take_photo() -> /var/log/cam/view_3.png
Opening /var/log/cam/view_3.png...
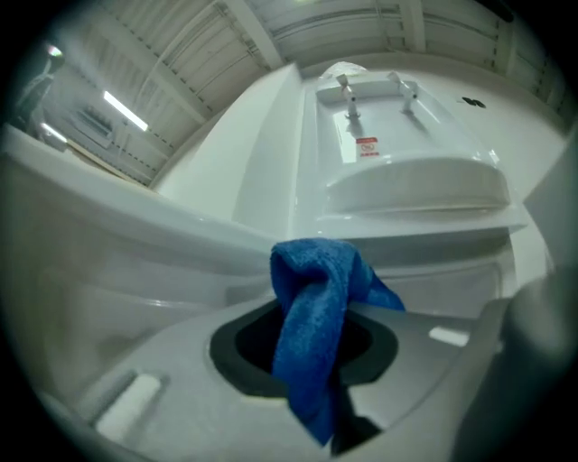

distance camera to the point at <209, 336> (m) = 0.053
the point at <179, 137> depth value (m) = 2.038
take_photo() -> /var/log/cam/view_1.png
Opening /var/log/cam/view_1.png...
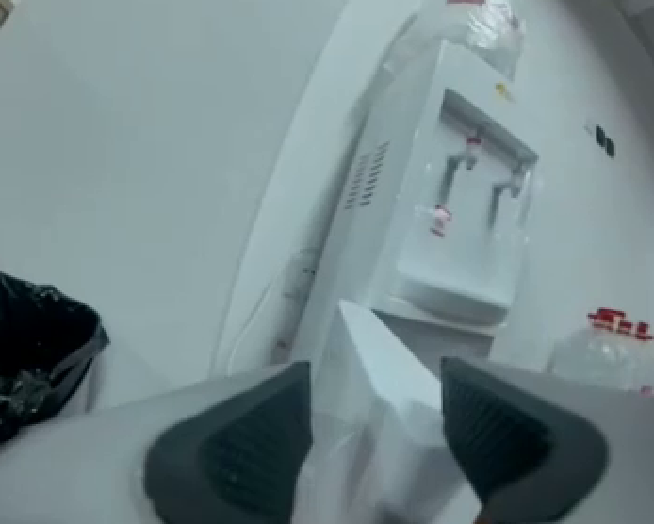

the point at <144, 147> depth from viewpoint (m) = 0.313
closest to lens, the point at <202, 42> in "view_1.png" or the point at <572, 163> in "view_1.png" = point at <202, 42> in "view_1.png"
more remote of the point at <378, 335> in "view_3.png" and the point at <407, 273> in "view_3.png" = point at <407, 273> in "view_3.png"
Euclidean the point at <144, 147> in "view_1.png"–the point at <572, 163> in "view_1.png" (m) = 1.322
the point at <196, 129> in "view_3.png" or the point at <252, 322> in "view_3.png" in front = point at <252, 322> in "view_3.png"
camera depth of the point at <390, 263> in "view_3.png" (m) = 0.126
